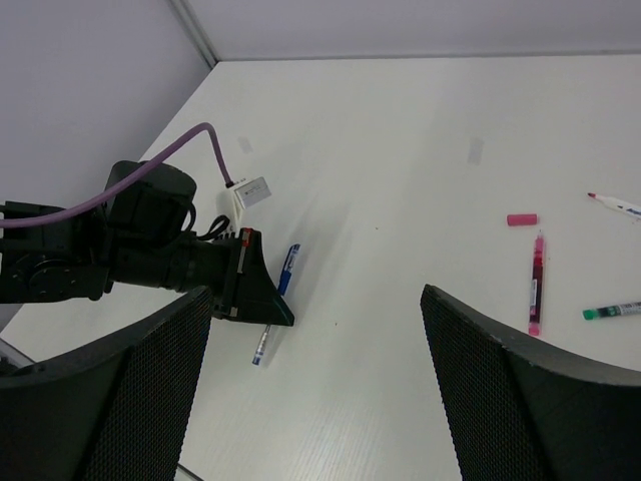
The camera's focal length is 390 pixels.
If the photo were rotated a quarter turn clockwise, would the translucent red stick pen located at column 539, row 245 end up nearer the bottom or top?
A. bottom B. top
Answer:
A. bottom
Which of right or left would make the claim 'the translucent red stick pen located at column 539, row 245 isn't on the gripper's ___' a lie, judging by the camera view?
A. left B. right
Answer:
B. right
